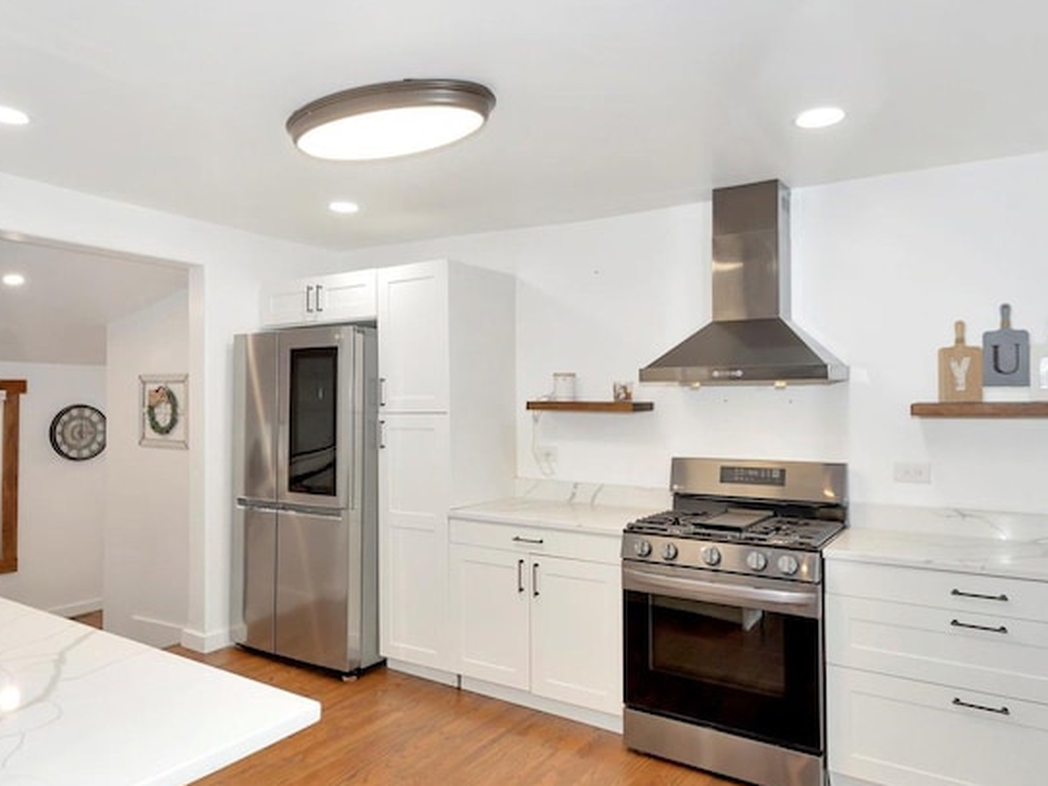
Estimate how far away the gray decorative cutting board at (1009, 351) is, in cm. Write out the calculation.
Edges: (1005, 303), (1004, 389)
Physical span ≈ 33.1 cm
Span in pixels = √((1005 - 1004)² + (389 - 303)²) = 86 px
Focal length ≈ 740 px
Distance from the camera = focal length · physical span / span in pixels = 740 · 33.1 / 86 = 284.8 cm
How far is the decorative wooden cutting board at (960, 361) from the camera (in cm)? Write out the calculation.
Edges: (959, 320), (960, 402)
Physical span ≈ 32.3 cm
Span in pixels = √((960 - 959)² + (402 - 320)²) = 82 px
Distance from the camera = focal length · physical span / span in pixels = 740 · 32.3 / 82 = 291.5 cm
